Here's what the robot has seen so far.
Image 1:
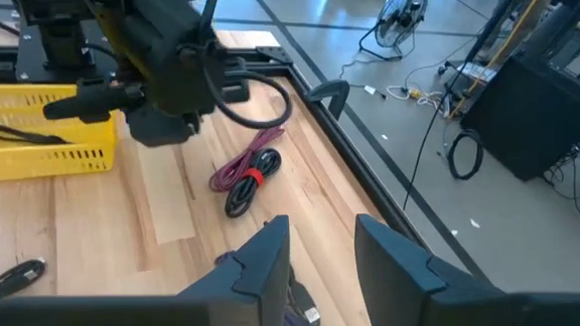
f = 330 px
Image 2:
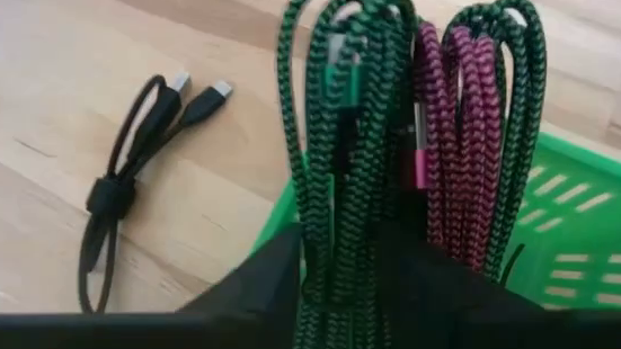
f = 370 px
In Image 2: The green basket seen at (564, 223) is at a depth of 14cm.
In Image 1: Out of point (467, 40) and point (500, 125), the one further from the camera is point (467, 40).
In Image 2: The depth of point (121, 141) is 18cm.
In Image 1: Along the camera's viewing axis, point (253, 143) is 49cm out.
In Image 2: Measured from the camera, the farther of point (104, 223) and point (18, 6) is point (18, 6).
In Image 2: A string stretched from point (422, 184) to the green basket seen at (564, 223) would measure 8cm.
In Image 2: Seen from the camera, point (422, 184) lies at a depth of 10cm.
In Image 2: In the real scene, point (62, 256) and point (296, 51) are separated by 16cm, point to point.
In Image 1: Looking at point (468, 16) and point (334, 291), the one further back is point (468, 16).
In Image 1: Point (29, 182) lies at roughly 37cm from the camera.
